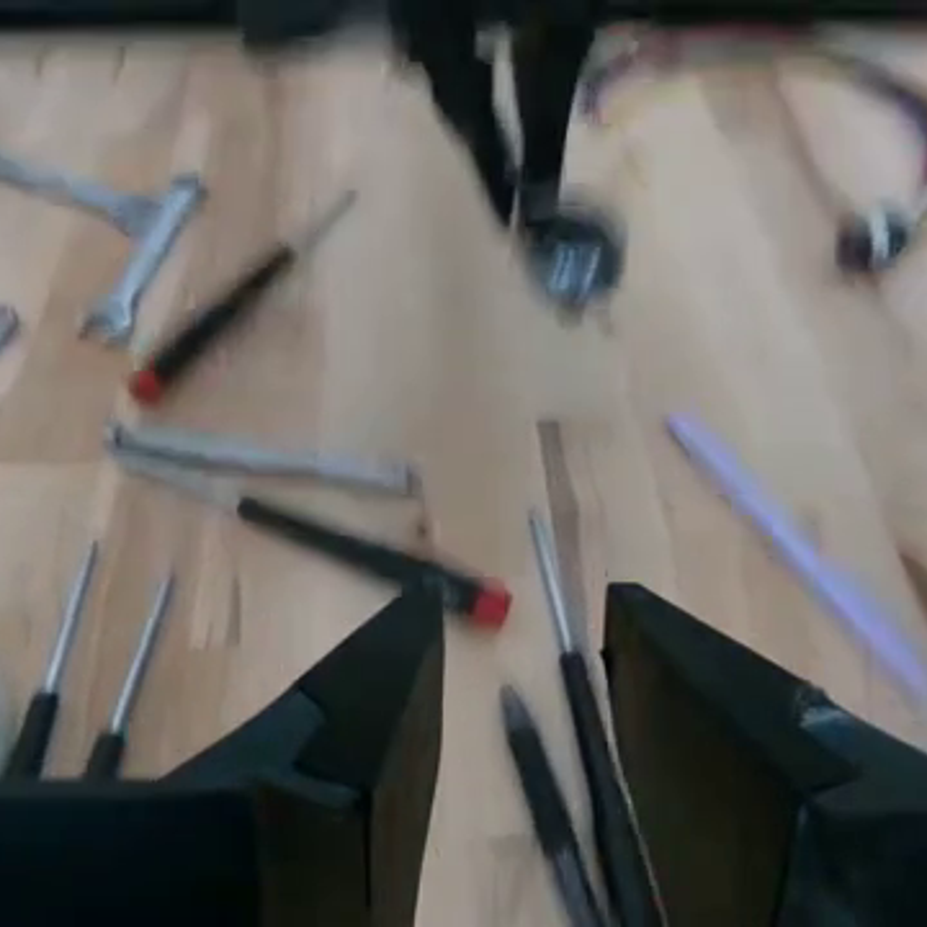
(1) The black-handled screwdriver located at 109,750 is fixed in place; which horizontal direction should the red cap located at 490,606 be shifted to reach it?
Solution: left
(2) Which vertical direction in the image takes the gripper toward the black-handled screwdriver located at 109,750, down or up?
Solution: down
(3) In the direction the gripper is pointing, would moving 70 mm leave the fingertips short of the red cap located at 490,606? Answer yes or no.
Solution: yes
